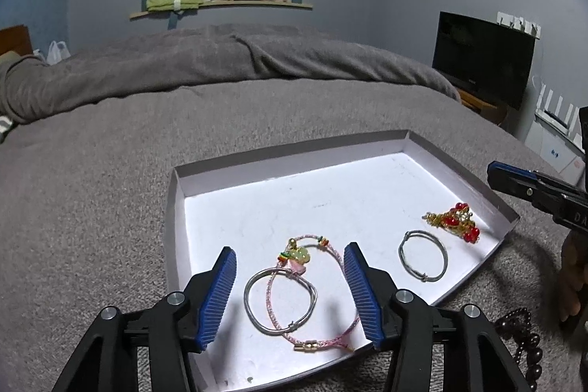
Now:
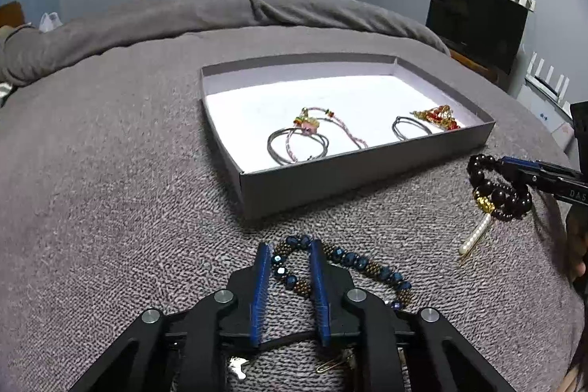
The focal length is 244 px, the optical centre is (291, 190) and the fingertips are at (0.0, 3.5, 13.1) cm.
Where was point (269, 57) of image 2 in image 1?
[257, 150]
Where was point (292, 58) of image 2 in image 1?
[285, 149]
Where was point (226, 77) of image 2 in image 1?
[207, 176]
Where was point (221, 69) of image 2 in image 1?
[200, 167]
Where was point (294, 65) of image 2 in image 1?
[287, 156]
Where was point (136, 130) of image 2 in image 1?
[110, 239]
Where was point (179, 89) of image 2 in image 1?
[159, 180]
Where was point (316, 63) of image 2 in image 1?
[313, 152]
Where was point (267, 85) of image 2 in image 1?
[256, 183]
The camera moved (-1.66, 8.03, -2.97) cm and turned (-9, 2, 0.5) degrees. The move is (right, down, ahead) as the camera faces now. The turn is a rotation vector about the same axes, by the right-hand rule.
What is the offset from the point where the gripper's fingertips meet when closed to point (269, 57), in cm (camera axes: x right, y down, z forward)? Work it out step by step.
In image 1: (257, 150)
Lens distortion: too large to triangulate
Depth by eye ≈ 25.0 cm
Right of the camera ≈ -2.5 cm
Down from the camera ≈ -15.3 cm
Offset = (right, down, depth) − fingertips = (-2.5, -15.3, 25.0) − (0.0, 3.5, 13.1) = (-2.5, -18.8, 11.9) cm
Is that point where the fingertips would close? no
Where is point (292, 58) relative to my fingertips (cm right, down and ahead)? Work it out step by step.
In image 1: (285, 149)
Lens distortion: too large to triangulate
Depth by eye ≈ 26.1 cm
Right of the camera ≈ 0.2 cm
Down from the camera ≈ -15.8 cm
Offset = (right, down, depth) − fingertips = (0.2, -15.8, 26.1) − (0.0, 3.5, 13.1) = (0.2, -19.3, 13.0) cm
Is that point where the fingertips would close? no
